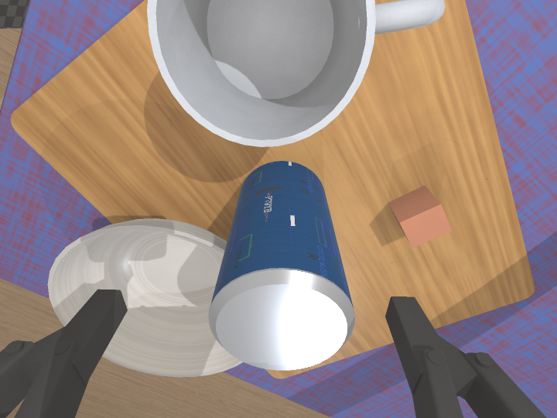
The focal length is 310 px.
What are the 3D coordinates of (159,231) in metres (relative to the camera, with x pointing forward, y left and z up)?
(0.250, 0.097, -0.019)

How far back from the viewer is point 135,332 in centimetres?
28.3

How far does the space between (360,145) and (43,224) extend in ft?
0.873

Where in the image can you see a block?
[420,216]

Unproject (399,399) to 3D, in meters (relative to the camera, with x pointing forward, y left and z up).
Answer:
(0.389, -0.154, -0.241)

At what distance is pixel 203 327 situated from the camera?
29.3 centimetres

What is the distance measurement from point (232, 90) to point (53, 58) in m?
0.116

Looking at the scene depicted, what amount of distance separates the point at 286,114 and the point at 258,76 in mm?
50

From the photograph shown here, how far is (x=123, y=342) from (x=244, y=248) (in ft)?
0.686

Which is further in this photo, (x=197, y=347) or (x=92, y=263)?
(x=197, y=347)

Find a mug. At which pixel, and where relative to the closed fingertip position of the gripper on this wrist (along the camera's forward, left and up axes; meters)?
(271, 59), offset (0.061, -0.005, 0.129)

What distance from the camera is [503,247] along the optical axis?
0.262 metres

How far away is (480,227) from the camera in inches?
9.92

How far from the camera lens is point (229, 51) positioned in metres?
0.184

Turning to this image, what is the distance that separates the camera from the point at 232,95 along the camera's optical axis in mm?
175

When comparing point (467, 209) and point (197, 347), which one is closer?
point (467, 209)

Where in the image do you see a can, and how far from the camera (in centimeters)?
(281, 274), 12.1 centimeters

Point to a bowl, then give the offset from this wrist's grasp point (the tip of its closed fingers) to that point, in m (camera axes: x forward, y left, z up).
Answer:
[151,291], offset (0.163, 0.110, -0.039)

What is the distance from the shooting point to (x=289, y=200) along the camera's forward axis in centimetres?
17.0

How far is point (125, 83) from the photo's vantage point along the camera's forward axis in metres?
0.198

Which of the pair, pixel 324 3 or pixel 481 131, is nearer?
pixel 324 3
